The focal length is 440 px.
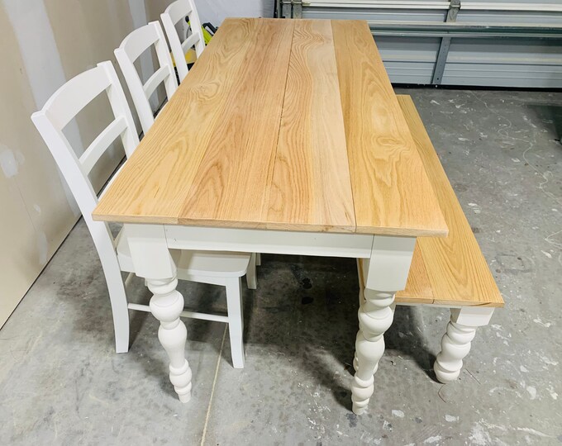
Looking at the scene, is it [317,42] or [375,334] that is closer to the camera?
[375,334]

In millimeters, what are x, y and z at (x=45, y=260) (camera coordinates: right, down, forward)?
(-1032, 164, 1918)

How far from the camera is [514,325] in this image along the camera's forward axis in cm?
169

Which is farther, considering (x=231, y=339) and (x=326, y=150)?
(x=231, y=339)

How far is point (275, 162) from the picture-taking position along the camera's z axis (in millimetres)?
1102

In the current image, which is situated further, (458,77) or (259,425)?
(458,77)

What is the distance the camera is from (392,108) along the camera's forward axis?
137cm

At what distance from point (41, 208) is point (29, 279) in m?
0.31

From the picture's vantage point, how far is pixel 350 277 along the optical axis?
189 centimetres

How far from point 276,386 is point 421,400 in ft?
1.56

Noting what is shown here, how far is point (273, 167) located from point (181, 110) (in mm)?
435

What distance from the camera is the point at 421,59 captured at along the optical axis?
3535 millimetres

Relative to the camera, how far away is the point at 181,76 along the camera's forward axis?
1973mm

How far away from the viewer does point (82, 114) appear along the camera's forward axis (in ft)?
7.11

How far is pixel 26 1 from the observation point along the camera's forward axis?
5.69 feet

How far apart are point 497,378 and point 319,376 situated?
608 mm

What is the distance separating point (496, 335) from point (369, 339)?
2.42ft

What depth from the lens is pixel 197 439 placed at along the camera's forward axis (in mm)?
1324

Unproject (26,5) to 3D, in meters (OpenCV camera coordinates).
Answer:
(-1.01, -0.87, 1.74)

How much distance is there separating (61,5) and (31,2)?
0.23m

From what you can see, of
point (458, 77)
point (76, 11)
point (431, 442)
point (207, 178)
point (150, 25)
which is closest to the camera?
point (207, 178)

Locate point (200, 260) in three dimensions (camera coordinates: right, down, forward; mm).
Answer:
(-236, 110, 1285)

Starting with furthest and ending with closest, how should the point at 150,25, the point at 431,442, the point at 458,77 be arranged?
the point at 458,77 > the point at 150,25 > the point at 431,442
